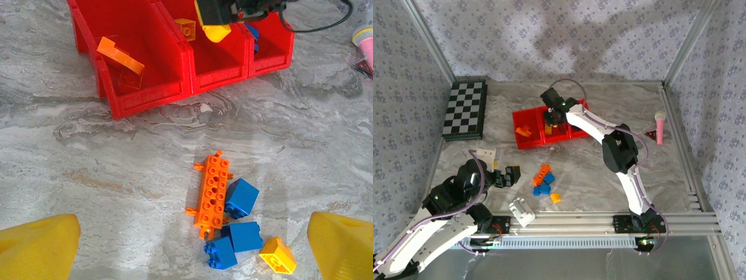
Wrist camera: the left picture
[request] What distance is the yellow brick at <278, 255> from the robot's fingertips? Report lengths in centimetres. Leave out the unit.
[reply] 23.7
[request] how much left or right till im lined up with the long orange plate at <213, 196>
Report lengths in centimetres.
[reply] 2.9 right
[request] What distance separates the long orange plate at <213, 196> from the camera? Report lengths in centimetres. Leave out the unit.
[reply] 29.9
